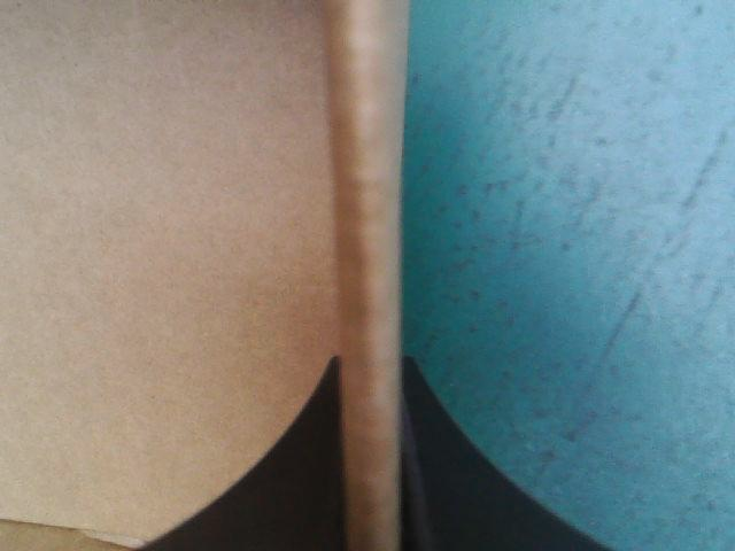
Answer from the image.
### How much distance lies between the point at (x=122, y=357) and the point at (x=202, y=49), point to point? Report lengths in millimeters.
approx 96 mm

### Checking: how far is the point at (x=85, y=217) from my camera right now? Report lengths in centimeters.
It's 16.8 cm away.

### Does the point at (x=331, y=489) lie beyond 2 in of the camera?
Yep.

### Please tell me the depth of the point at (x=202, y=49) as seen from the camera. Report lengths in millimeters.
Roughly 151 mm from the viewpoint.

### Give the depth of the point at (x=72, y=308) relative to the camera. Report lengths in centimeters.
Somewhere near 17.6 cm.

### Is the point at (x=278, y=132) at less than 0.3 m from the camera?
Yep.

